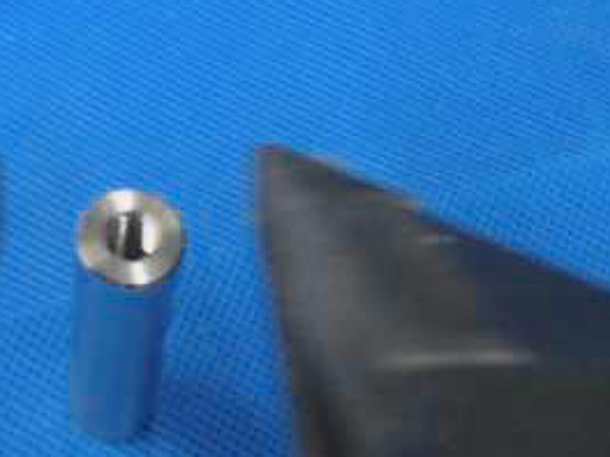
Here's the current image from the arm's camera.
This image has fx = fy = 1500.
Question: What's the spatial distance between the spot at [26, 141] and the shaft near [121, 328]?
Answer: 63 millimetres

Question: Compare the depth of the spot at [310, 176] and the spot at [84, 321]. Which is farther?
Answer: the spot at [84, 321]

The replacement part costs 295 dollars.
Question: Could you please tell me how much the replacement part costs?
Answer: The replacement part costs 295 dollars.

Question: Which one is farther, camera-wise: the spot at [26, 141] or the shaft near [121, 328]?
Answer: the spot at [26, 141]

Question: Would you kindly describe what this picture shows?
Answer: A shiny metal cylinder with a hole in its top stands on a textured blue surface, next to a blurry dark pointed gripper finger.

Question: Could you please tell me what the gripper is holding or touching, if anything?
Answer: The gripper doesn't appear to be holding or touching any object.

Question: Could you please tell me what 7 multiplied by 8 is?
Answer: It is 56.

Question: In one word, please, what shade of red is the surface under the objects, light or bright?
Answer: Blue

